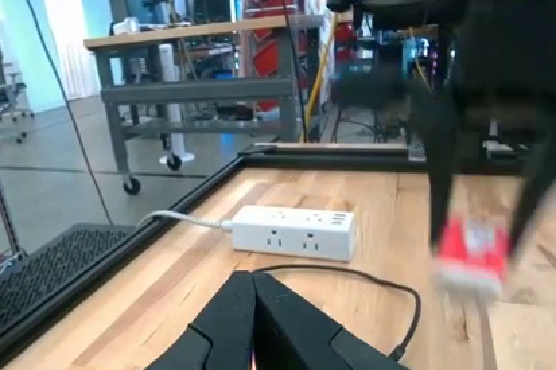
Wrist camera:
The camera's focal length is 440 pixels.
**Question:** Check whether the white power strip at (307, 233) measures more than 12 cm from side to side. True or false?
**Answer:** false

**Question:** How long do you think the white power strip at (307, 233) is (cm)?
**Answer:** 13.4 cm

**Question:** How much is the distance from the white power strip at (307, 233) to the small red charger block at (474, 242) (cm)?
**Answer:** 23.1 cm

